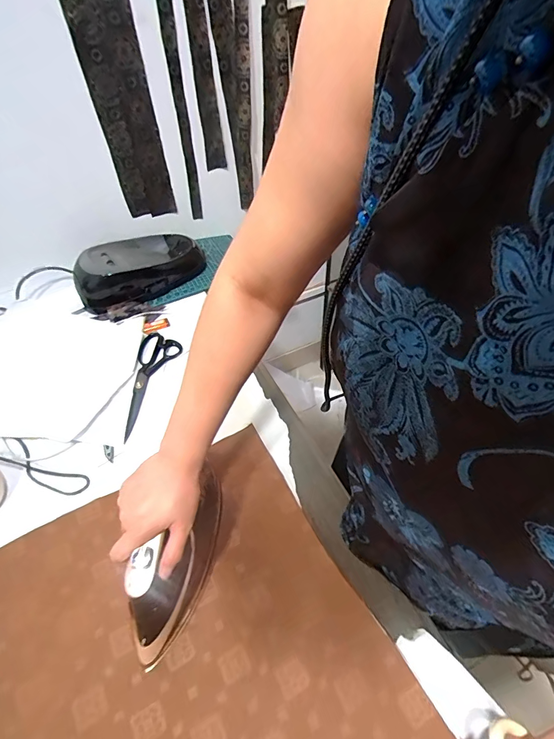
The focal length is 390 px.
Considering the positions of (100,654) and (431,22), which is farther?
(100,654)

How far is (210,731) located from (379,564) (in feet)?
0.860

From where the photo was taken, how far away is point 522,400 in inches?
5.52

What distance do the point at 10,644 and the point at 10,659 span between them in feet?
0.054

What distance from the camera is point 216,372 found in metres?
0.397

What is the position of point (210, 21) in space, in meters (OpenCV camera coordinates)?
(-0.129, -0.680, 0.754)

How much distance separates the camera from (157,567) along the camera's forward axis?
1.388 feet

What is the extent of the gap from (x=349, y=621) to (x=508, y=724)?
18.0 cm

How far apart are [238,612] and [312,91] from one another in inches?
21.89

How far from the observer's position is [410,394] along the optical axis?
0.194 metres

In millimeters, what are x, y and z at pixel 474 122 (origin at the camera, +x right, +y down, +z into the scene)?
(70, -87, 137)

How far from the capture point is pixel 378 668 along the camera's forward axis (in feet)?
1.493

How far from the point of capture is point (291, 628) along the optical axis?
0.492m

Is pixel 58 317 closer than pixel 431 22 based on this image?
No

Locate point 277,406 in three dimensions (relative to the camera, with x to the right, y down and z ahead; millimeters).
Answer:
(1, 67, 705)

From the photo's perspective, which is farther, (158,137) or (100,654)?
(158,137)

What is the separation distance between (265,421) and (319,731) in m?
0.407

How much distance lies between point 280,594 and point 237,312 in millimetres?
387

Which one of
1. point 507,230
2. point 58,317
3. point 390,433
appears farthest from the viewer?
point 58,317

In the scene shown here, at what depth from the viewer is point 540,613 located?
179mm

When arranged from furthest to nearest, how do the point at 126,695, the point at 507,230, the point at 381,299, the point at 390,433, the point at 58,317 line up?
the point at 58,317
the point at 126,695
the point at 390,433
the point at 381,299
the point at 507,230

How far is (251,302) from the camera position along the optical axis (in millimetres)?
367

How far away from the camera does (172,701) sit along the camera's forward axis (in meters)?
0.448
